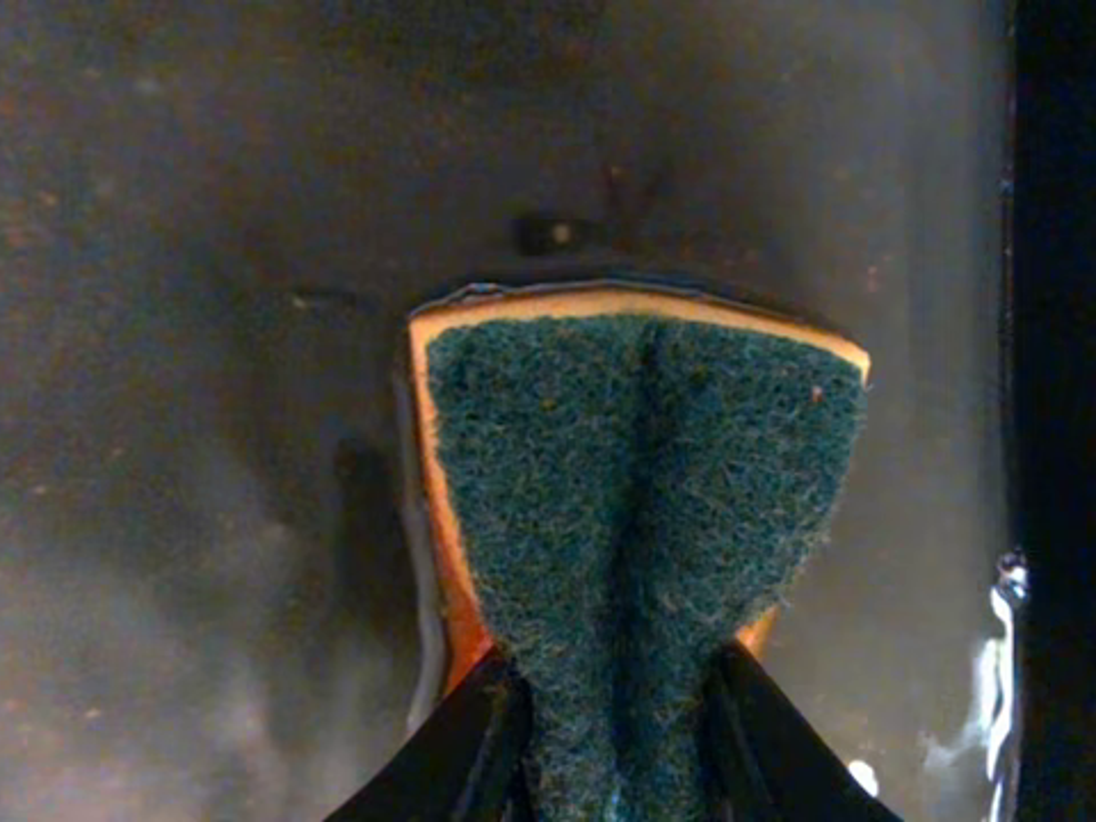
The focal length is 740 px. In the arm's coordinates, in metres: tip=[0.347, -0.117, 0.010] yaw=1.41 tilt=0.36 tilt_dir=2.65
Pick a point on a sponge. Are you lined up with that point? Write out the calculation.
Sponge: at (647, 503)
Where the gripper would land: (612, 675)
Gap right in the image ~ 0.003 m
Gap up in the image ~ 0.024 m
Image right, in the arm's axes = (cos(yaw), sin(yaw)) = (cos(1.41), sin(1.41)) = (0.160, 0.987)
Image up, in the arm's axes = (-sin(yaw), cos(yaw)) = (-0.987, 0.160)
Move = gap right * image right + gap up * image up = 0.003 * (0.160, 0.987) + 0.024 * (-0.987, 0.160) = (-0.023, 0.007) m
New position = tip + move = (0.347, -0.117) + (-0.023, 0.007) = (0.324, -0.110) m
Length of the move = sqrt((-0.023)**2 + 0.007**2) = 0.024 m
Lined up (within 0.02 m)? 0.024 >= 0.02, so no
